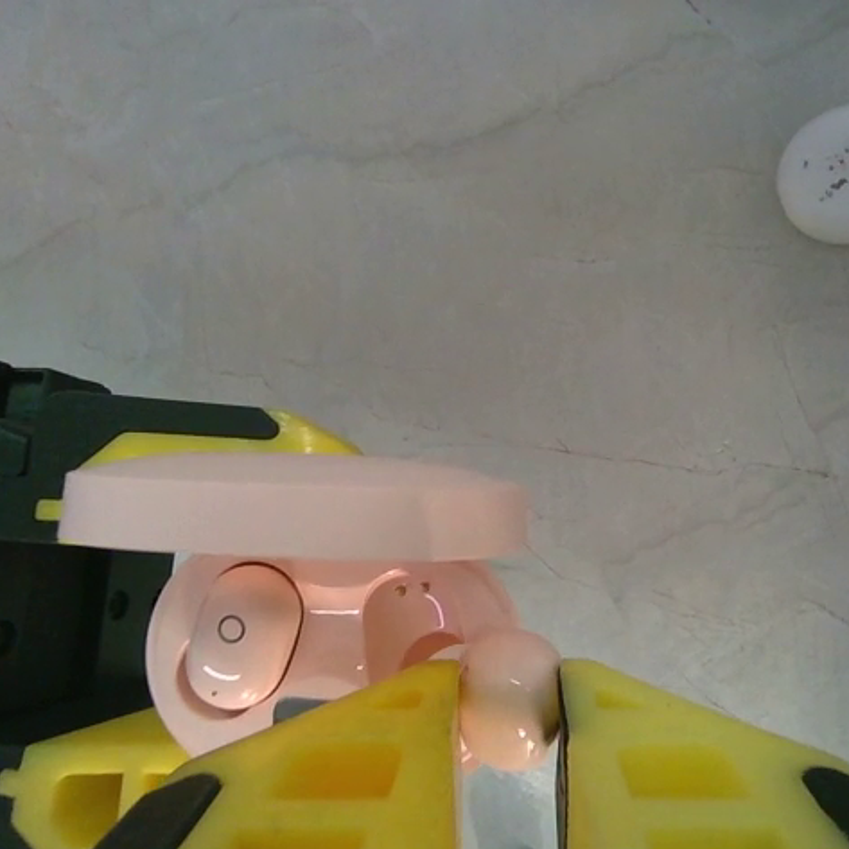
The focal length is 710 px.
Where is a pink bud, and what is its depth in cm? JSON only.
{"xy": [510, 704], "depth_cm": 8.3}
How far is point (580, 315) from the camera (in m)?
0.29
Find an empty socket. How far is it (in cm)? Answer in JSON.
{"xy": [395, 623], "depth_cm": 10.8}
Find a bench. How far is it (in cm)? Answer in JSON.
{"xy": [471, 216], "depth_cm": 32.1}
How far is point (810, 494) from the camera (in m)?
0.25
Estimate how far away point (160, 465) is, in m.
0.09
